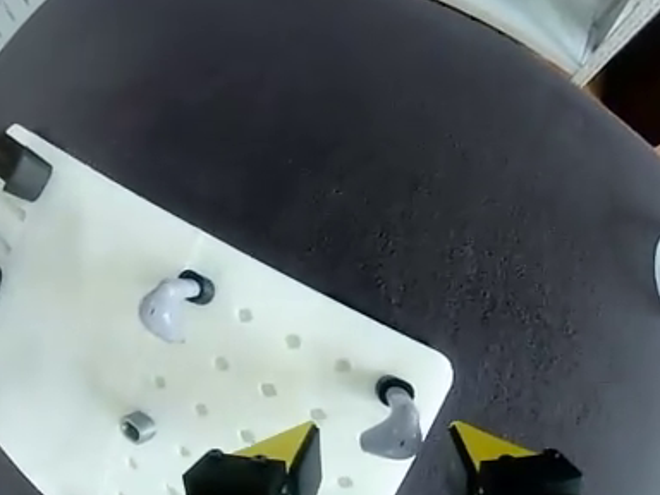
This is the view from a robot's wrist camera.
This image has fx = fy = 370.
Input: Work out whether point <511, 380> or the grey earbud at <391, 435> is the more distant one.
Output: point <511, 380>
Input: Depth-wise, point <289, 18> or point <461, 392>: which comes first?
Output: point <461, 392>
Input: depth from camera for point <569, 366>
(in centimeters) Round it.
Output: 13
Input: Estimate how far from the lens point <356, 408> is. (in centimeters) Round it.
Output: 12
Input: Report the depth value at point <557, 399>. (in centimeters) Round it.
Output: 13
